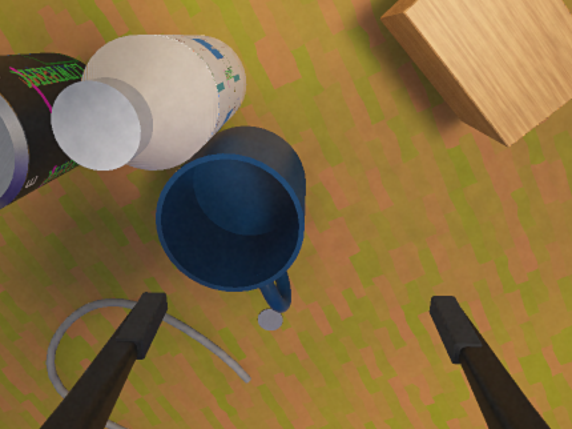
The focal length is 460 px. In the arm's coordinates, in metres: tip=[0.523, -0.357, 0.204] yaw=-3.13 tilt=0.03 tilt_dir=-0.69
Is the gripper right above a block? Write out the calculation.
Block: pixel (495, 36)
Spot straight below the gripper: (305, 159)
Gap right in the image ≈ 0.089 m
Gap up in the image ≈ 0.082 m
Image right, in the arm's axes = (cos(yaw), sin(yaw)) = (cos(-3.13), sin(-3.13)) = (-1.000, -0.012)
Image up, in the arm's axes = (-sin(yaw), cos(yaw)) = (0.012, -1.000)
Move = gap right · image right + gap up · image up = 0.089 · (-1.000, -0.012) + 0.082 · (0.012, -1.000) = (-0.088, -0.083) m
Target = tip + move = (0.523, -0.357) + (-0.088, -0.083) = (0.435, -0.440) m
Length of the move = √((-0.088)² + (-0.083)²) = 0.121 m
Lined up (within 0.02 m)? 0.121 ≥ 0.02, so no
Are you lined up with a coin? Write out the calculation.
Coin: pixel (270, 319)
Spot straight below the gripper: (305, 159)
Gap right in the image ≈ -0.025 m
Gap up in the image ≈ -0.131 m
Image right, in the arm's axes = (cos(yaw), sin(yaw)) = (cos(-3.13), sin(-3.13)) = (-1.000, -0.012)
Image up, in the arm's axes = (-sin(yaw), cos(yaw)) = (0.012, -1.000)
Move = gap right · image right + gap up · image up = -0.025 · (-1.000, -0.012) + (-0.131) · (0.012, -1.000) = (0.023, 0.131) m
Target = tip + move = (0.523, -0.357) + (0.023, 0.131) = (0.546, -0.226) m
Length of the move = √(0.023² + 0.131²) = 0.133 m
Lined up (within 0.02 m)? 0.133 ≥ 0.02, so no
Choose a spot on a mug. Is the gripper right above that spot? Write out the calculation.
Mug: pixel (237, 213)
Spot straight below the gripper: (305, 159)
Gap right in the image ≈ -0.048 m
Gap up in the image ≈ -0.040 m
Image right, in the arm's axes = (cos(yaw), sin(yaw)) = (cos(-3.13), sin(-3.13)) = (-1.000, -0.012)
Image up, in the arm's axes = (-sin(yaw), cos(yaw)) = (0.012, -1.000)
Move = gap right · image right + gap up · image up = -0.048 · (-1.000, -0.012) + (-0.040) · (0.012, -1.000) = (0.048, 0.041) m
Target = tip + move = (0.523, -0.357) + (0.048, 0.041) = (0.571, -0.316) m
Length of the move = √(0.048² + 0.041²) = 0.063 m
Lined up (within 0.02 m)? 0.063 ≥ 0.02, so no
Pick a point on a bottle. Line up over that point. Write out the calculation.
Bottle: pixel (156, 105)
Spot straight below the gripper: (305, 159)
Gap right in the image ≈ -0.054 m
Gap up in the image ≈ 0.057 m
Image right, in the arm's axes = (cos(yaw), sin(yaw)) = (cos(-3.13), sin(-3.13)) = (-1.000, -0.012)
Image up, in the arm's axes = (-sin(yaw), cos(yaw)) = (0.012, -1.000)
Move = gap right · image right + gap up · image up = -0.054 · (-1.000, -0.012) + 0.057 · (0.012, -1.000) = (0.055, -0.056) m
Target = tip + move = (0.523, -0.357) + (0.055, -0.056) = (0.578, -0.413) m
Length of the move = √(0.055² + (-0.056)²) = 0.078 m
Lined up already (within 0.02 m)? 0.078 ≥ 0.02, so no
